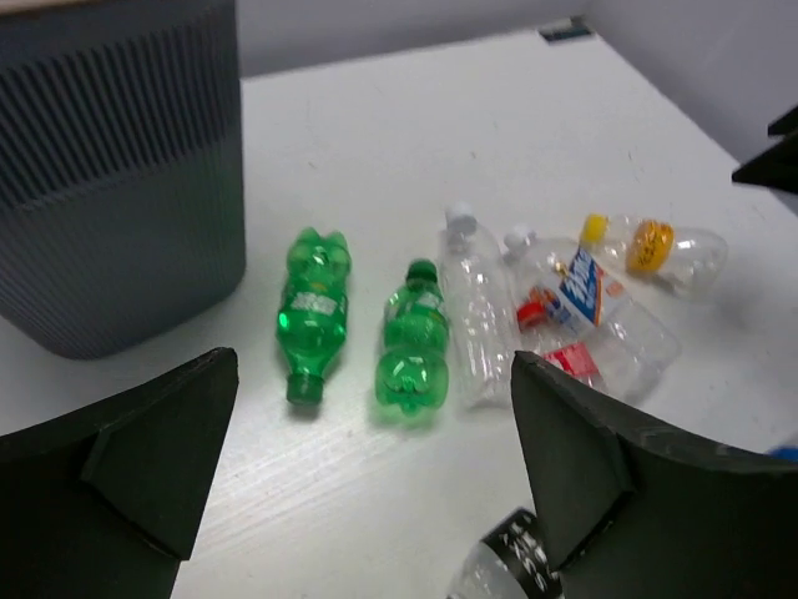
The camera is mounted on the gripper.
Measured along its longest side, the green bottle near (312, 318) is about 15.7 cm.
To grasp the green bottle near (312, 318), the gripper must open about 5.7 cm.
Relative to the camera, the green bottle near (312, 318) sits at a depth of 40.6 cm.
The red label near (571, 358) lies at a distance from the green bottle near (312, 318) of about 22.9 cm.
